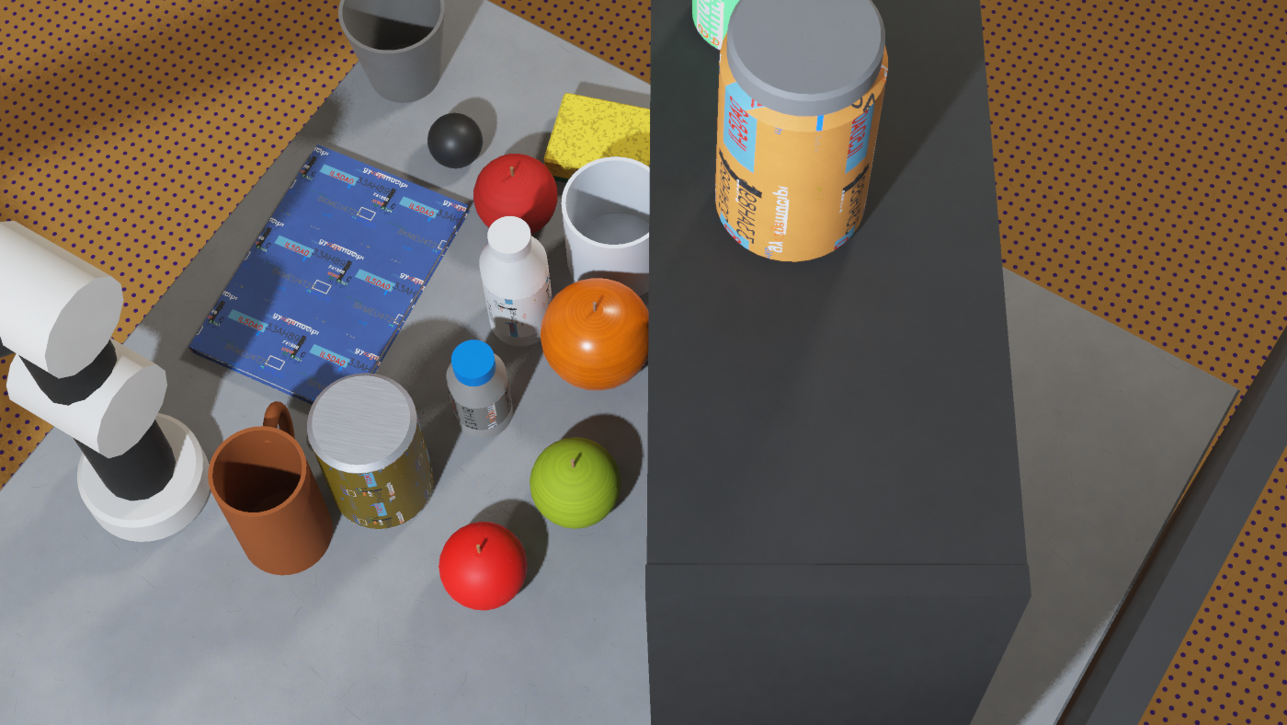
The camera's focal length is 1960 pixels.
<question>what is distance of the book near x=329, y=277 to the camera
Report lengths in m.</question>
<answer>1.48 m.</answer>
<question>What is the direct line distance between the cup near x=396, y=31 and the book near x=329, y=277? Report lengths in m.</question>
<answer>0.22 m.</answer>
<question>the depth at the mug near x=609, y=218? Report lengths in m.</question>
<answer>1.51 m.</answer>
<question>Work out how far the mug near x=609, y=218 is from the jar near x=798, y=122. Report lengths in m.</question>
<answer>0.72 m.</answer>
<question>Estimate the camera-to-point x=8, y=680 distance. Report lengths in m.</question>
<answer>1.35 m.</answer>
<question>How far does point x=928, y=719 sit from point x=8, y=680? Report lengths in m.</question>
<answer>0.69 m.</answer>
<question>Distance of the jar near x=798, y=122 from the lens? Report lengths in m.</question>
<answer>0.80 m.</answer>
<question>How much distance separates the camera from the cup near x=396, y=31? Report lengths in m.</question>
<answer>1.57 m.</answer>
